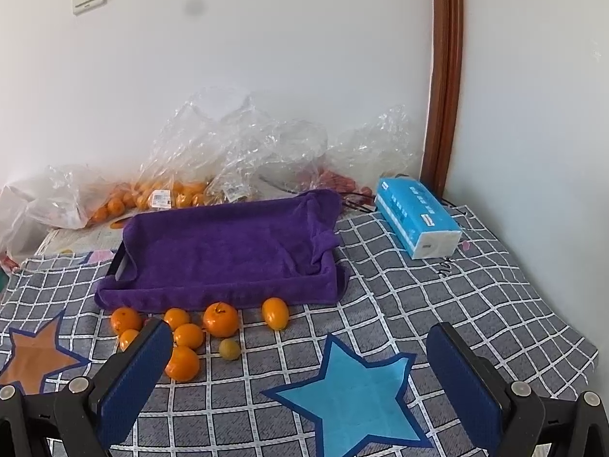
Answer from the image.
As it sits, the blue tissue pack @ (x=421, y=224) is 58 mm tall.
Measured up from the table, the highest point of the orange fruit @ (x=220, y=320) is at 30 mm.
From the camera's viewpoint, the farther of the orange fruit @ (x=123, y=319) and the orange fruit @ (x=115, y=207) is the orange fruit @ (x=115, y=207).
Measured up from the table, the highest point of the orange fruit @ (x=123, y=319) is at 27 mm.
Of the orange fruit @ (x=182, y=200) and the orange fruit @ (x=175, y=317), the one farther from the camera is the orange fruit @ (x=182, y=200).
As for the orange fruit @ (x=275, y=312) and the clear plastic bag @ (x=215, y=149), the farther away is the clear plastic bag.
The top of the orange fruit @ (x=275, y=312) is 20 mm above the table.
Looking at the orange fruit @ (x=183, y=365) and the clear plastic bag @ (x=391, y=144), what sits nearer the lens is the orange fruit.
